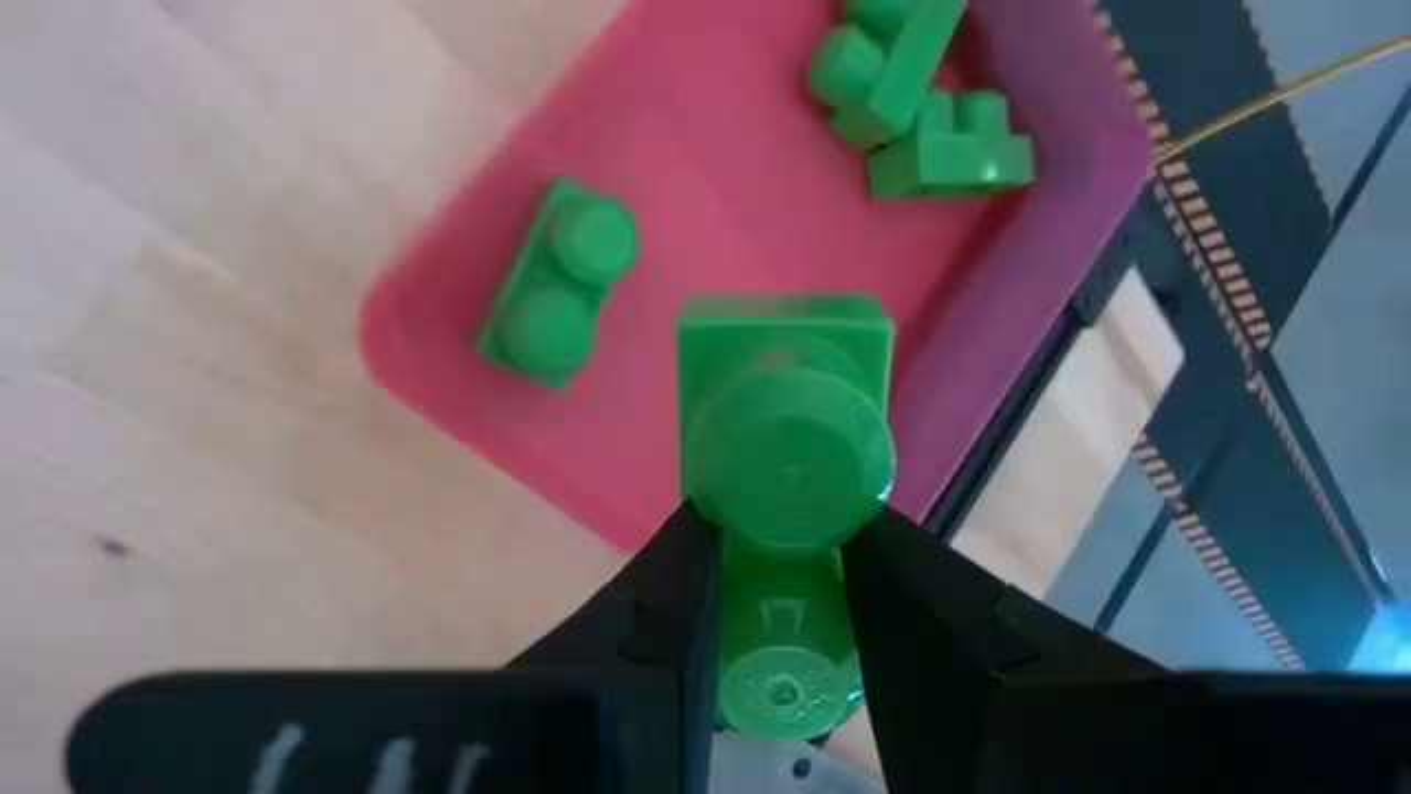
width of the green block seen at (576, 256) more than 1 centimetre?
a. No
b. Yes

b.

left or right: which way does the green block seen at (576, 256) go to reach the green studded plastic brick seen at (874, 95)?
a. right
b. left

a.

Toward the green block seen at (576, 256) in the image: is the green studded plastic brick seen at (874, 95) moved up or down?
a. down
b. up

a.

